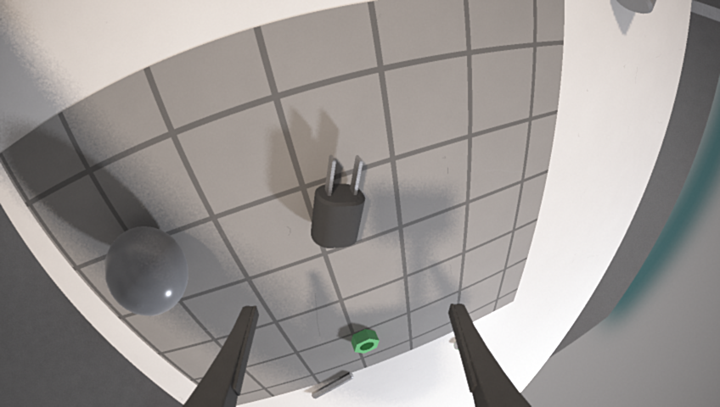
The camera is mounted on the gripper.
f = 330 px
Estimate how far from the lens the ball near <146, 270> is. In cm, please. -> About 11.5 centimeters.
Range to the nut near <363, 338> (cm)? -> It's roughly 24.3 centimeters from the lens.
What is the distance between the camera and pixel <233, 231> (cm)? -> 16.1 centimeters from the camera.
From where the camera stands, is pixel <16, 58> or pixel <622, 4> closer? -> Closer: pixel <16, 58>
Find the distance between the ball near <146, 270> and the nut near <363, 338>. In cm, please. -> 17.6 centimeters or so.
